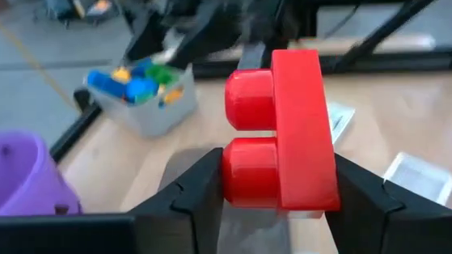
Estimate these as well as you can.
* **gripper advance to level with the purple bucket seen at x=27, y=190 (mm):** 98
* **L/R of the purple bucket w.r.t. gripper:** left
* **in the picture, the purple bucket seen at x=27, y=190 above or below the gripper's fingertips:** below
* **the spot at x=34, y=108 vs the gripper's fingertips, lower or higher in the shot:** higher
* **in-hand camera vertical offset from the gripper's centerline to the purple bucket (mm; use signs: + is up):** -92
